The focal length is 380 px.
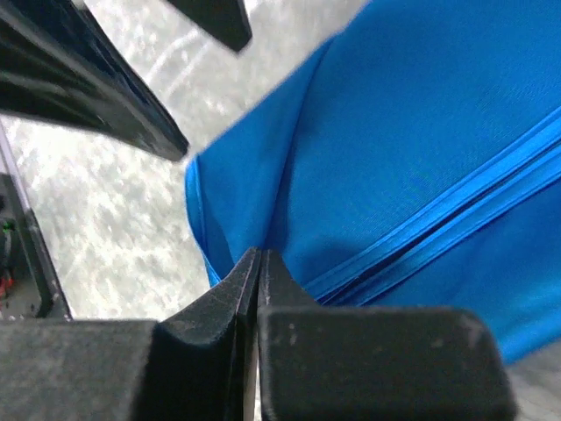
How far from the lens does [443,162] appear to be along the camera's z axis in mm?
140

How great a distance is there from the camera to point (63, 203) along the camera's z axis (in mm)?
337

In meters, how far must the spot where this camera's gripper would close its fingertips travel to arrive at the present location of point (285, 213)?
0.026

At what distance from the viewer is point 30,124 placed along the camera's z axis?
0.411m

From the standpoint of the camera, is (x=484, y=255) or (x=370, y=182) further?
(x=370, y=182)

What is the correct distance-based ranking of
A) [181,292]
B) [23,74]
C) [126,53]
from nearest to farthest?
[23,74]
[181,292]
[126,53]

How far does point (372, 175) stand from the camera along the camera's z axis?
0.500ft

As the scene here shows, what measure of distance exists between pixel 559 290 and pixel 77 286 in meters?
0.313

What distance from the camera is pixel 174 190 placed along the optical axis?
0.245m

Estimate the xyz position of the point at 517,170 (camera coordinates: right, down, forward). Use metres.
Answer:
(0.078, -0.013, 0.125)

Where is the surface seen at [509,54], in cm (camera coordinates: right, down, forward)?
(8.0, -5.4, 13.1)

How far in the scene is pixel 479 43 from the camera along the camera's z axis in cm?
13.6

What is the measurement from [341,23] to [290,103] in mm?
53

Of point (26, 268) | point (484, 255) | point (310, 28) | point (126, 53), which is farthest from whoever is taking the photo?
point (26, 268)

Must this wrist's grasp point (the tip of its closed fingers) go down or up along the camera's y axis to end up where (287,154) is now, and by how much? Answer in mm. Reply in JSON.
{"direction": "up", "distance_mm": 42}

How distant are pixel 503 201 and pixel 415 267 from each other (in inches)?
1.47

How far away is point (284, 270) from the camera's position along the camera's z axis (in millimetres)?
114

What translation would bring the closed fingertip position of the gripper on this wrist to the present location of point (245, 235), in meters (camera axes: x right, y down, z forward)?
(-0.009, -0.007, 0.020)

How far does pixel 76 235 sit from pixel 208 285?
164 mm

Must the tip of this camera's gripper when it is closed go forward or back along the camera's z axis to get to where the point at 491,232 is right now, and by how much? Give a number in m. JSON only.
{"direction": "back", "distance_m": 0.022}

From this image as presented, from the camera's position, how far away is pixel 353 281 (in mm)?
151

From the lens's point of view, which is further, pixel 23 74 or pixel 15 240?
pixel 15 240

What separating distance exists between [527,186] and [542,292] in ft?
0.110

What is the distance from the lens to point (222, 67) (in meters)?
0.234

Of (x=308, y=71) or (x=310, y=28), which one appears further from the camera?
(x=310, y=28)

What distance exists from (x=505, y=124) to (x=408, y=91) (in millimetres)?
37

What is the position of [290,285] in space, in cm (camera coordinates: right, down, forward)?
(0.3, 2.0, 10.1)
